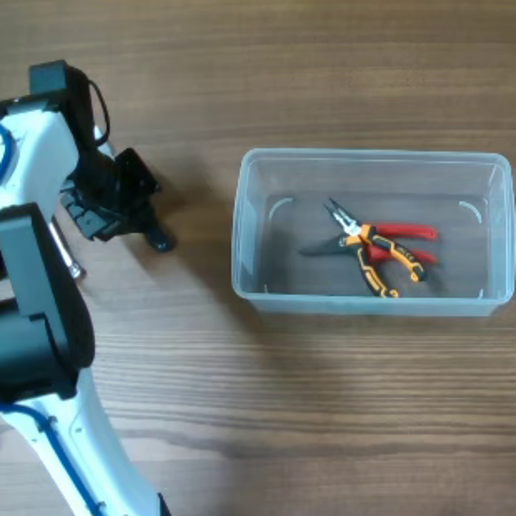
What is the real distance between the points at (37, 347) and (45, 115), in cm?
24.0
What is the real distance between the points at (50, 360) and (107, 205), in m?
0.334
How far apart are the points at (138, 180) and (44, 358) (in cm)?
37.0
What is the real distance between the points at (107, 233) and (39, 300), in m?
0.354
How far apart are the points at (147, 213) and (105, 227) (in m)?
0.049
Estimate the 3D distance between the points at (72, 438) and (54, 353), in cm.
9.0
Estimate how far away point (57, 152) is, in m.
0.652
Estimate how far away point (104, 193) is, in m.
0.811
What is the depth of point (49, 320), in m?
0.529
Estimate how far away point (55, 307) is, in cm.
52.3
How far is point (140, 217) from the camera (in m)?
0.874
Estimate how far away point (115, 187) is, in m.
0.822
